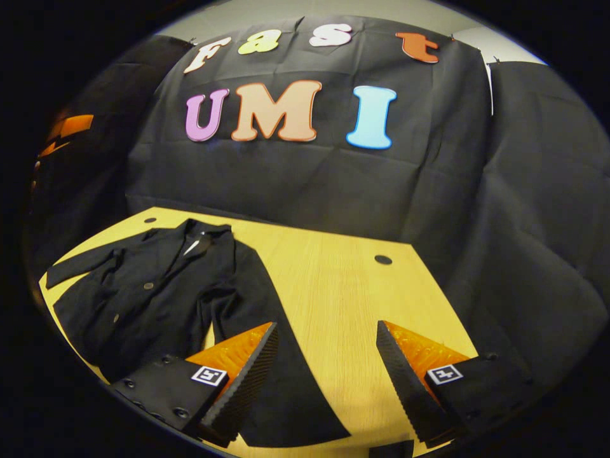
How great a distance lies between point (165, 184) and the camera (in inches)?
37.53

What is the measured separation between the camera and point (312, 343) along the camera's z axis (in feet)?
0.86

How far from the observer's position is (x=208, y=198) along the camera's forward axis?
3.029 ft

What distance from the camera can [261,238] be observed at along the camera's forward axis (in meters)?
0.64

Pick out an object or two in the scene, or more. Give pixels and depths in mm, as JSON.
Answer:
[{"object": "yellow wooden table", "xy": [340, 287], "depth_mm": 413}, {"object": "black buttoned garment", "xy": [157, 292], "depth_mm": 309}]

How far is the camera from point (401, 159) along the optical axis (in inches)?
26.13

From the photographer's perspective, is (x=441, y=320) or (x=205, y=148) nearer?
(x=441, y=320)

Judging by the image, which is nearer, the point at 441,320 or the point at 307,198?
the point at 441,320

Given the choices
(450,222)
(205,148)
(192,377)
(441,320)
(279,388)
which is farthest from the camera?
(205,148)

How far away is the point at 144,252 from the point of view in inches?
17.74

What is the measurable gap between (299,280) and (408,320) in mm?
240

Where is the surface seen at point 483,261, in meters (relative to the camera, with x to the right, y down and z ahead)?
(0.654, 0.114, 0.556)

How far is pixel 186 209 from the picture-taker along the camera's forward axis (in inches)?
38.46

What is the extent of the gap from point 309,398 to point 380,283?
32.7 cm

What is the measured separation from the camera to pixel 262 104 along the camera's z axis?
71.3 centimetres

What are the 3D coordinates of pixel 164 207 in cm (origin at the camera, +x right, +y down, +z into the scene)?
(-80.8, -16.1, 100.7)

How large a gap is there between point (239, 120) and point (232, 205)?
43.0 centimetres

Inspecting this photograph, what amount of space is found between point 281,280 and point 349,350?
0.729 ft
